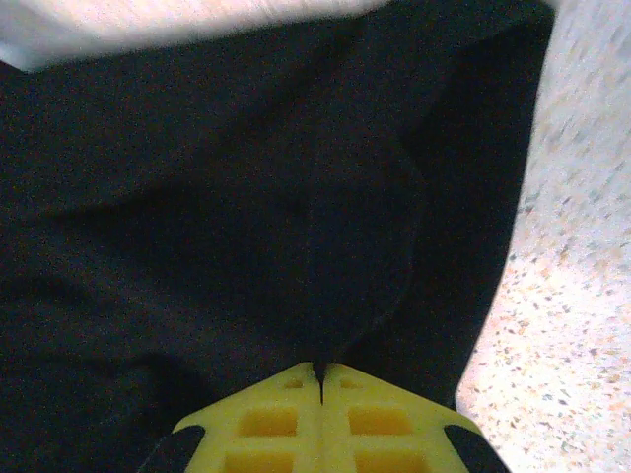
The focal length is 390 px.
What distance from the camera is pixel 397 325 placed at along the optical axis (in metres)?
0.162

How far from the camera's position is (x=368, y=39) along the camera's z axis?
148 mm

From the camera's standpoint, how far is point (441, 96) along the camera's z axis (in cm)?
15.3

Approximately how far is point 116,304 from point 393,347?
0.118m

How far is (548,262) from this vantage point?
15.6 centimetres

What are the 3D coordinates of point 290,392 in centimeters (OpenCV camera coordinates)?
(-0.5, 3.0, 7.5)

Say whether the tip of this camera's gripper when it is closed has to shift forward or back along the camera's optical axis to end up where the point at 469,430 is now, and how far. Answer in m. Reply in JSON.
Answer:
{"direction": "back", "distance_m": 0.031}

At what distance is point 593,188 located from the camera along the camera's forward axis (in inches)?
5.97

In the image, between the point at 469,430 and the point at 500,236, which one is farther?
the point at 500,236

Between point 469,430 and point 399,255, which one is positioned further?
point 399,255

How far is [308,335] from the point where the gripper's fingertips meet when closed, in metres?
0.068

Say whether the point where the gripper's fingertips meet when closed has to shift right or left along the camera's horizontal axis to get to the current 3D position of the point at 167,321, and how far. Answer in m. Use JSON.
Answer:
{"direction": "left", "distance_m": 0.064}

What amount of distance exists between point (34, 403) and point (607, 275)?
24.7 centimetres

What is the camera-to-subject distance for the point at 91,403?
167 mm

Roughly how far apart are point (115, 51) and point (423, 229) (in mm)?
149

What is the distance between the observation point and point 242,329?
15.8 cm

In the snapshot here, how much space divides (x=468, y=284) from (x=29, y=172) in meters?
0.191

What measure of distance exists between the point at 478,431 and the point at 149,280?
0.454 feet

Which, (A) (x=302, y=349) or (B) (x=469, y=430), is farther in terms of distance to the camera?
(A) (x=302, y=349)

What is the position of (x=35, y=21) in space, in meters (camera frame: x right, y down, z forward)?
(-0.120, -0.094, 0.163)

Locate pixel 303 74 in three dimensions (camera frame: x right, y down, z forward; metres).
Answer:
(-0.006, -0.067, 0.154)

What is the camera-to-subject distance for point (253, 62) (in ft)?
0.511

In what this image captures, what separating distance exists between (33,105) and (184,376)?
0.134 m

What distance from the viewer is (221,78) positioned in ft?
0.517

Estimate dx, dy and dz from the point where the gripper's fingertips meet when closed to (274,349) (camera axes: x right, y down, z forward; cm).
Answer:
(-1.9, 1.0, 6.6)
